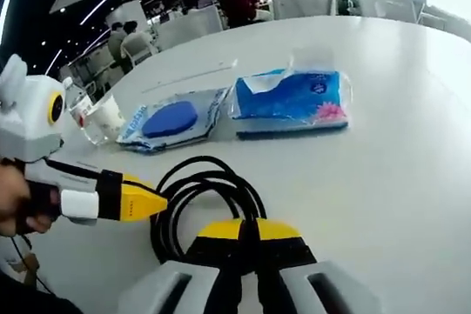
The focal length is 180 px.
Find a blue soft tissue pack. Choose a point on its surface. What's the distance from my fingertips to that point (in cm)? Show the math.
Where the fingertips would meet: at (258, 212), depth ≈ 12.8 cm
Blue soft tissue pack: at (280, 99), depth ≈ 21.2 cm
Forward = object depth - fingertip depth = 21.2 - 12.8 = 8.4 cm
Right of the fingertips ≈ 3.3 cm
Down from the fingertips ≈ -10.0 cm
Straight-line distance = √(forward² + right² + down²) = √(8.4² + 3.3² + (-10.0)²) = 13.5 cm
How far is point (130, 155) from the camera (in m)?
0.269
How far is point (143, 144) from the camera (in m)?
0.263
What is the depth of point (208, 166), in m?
0.209
